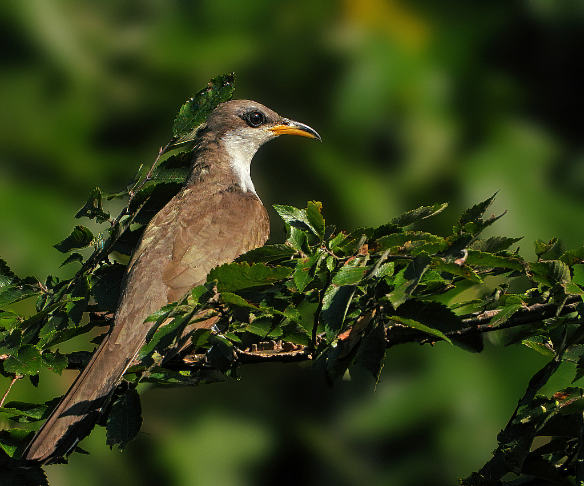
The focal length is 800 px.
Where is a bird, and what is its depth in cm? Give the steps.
Pixel: (176, 257)
Endpoints: (41, 462), (269, 108)
Span in pixels = √((269 - 41)² + (462 - 108)²) = 421 px
Real span ≈ 28.5 cm
Depth = focal length · real span / span in pixels = 800 · 28.5 / 421 = 54.2 cm
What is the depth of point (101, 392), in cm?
45.2
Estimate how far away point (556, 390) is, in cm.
41.6
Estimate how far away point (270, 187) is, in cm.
69.2
